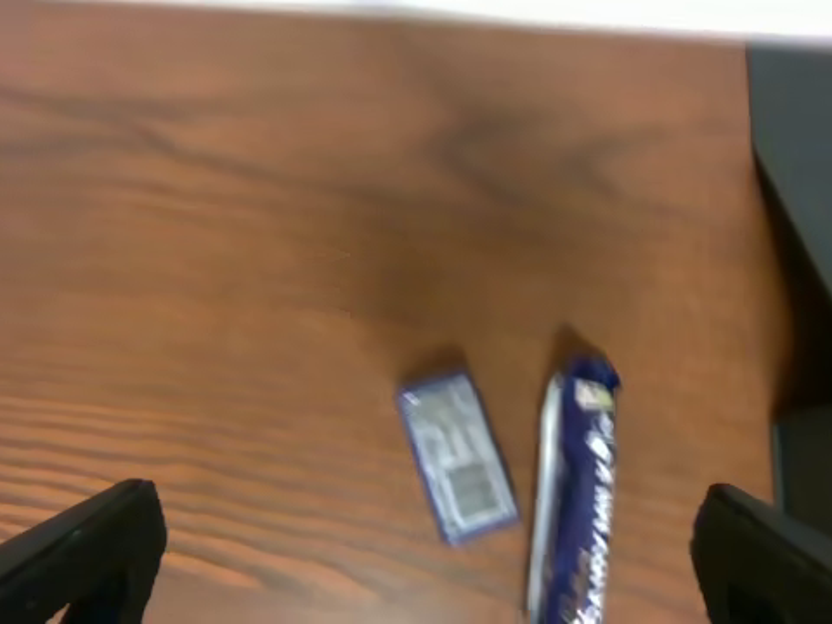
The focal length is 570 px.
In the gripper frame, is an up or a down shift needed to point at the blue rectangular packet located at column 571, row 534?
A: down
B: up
A
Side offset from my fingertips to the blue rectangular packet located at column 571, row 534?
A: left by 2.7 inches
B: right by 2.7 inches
B
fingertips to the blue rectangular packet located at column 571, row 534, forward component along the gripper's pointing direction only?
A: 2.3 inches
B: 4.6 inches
B
